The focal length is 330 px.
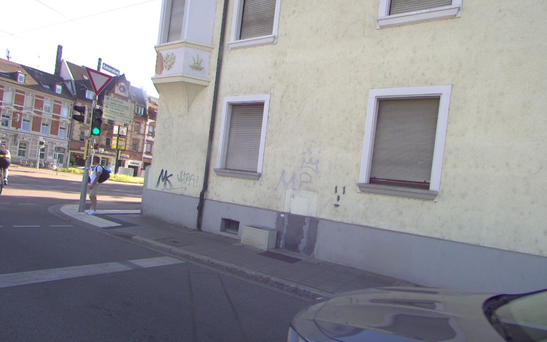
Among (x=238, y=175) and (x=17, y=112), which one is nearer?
(x=238, y=175)

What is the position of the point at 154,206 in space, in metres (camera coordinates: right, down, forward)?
(-3.67, 1.06, 10.12)

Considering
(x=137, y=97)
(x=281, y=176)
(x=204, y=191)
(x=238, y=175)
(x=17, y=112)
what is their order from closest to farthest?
(x=281, y=176)
(x=238, y=175)
(x=204, y=191)
(x=17, y=112)
(x=137, y=97)

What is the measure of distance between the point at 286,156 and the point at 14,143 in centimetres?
5665

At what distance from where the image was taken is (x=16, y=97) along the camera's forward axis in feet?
162

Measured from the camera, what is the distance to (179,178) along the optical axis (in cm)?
975

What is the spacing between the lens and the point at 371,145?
6756 mm

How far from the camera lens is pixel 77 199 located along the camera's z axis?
14074mm

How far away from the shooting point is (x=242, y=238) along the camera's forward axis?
8148 millimetres

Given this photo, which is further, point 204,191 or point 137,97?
point 137,97

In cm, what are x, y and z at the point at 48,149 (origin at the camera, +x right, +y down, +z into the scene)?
(-3567, -317, 5309)

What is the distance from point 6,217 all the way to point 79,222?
5.05ft

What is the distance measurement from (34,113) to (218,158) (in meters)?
55.5

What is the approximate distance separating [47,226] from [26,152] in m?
54.2

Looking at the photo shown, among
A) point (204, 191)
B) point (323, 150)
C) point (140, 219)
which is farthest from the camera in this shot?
point (140, 219)

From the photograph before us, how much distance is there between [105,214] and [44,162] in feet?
172

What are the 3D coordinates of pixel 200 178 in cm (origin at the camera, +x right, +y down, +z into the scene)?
(-206, 21, 928)

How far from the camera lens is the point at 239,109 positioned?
8.97 m

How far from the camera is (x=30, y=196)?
1274cm

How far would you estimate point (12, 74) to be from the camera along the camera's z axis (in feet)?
165

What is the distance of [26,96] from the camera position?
5046 cm

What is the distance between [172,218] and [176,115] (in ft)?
9.80
